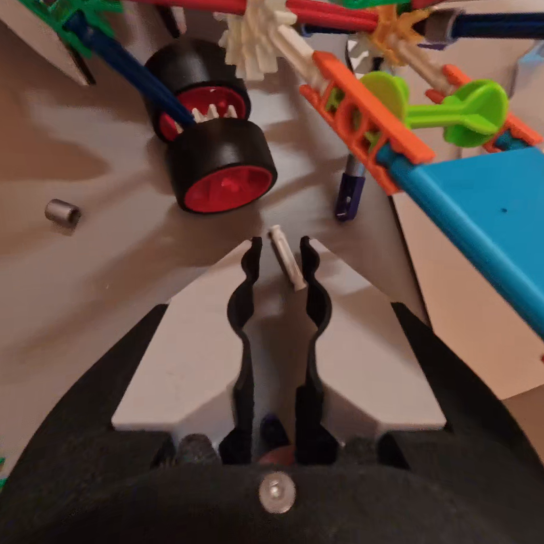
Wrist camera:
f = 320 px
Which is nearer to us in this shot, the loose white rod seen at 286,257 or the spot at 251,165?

spot at 251,165

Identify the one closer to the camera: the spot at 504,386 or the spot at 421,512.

spot at 421,512

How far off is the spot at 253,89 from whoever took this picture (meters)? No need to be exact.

0.17

